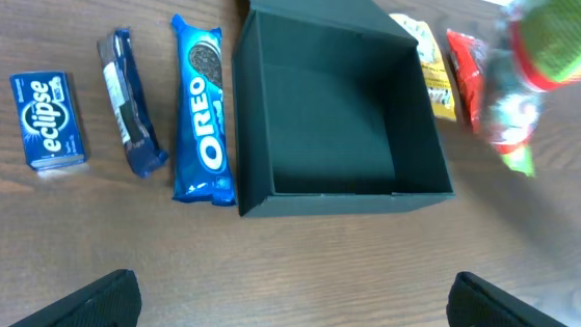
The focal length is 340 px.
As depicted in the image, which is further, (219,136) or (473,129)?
(473,129)

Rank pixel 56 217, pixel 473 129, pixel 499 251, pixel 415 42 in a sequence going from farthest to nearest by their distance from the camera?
pixel 473 129 > pixel 499 251 > pixel 415 42 > pixel 56 217

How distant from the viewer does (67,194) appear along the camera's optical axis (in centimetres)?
27.3

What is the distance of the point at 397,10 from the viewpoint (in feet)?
1.750

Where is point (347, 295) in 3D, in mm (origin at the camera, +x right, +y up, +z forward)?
(58, -134, 339)

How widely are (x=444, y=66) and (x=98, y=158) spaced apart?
0.455 metres

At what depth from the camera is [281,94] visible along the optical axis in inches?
15.26

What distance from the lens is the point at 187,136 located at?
296 millimetres

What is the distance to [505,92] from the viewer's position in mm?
212

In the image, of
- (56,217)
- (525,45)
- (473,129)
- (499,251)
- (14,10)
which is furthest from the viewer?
(473,129)

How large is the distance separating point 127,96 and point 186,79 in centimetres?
5.3

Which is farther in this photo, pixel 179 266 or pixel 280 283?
pixel 280 283

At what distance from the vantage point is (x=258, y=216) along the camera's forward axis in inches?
12.64

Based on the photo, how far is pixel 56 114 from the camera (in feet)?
0.885

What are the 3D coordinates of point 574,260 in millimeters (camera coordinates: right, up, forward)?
(426, -145, 498)

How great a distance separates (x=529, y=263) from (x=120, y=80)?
548 mm

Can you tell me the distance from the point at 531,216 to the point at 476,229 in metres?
0.125

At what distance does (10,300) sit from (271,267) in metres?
0.200

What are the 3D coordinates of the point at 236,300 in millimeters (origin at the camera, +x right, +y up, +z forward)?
(-48, -122, 296)

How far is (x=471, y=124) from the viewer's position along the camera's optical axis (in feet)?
1.666

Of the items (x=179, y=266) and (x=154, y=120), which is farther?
(x=154, y=120)

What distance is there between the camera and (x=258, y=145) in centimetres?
29.0

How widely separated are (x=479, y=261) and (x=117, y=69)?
0.461m
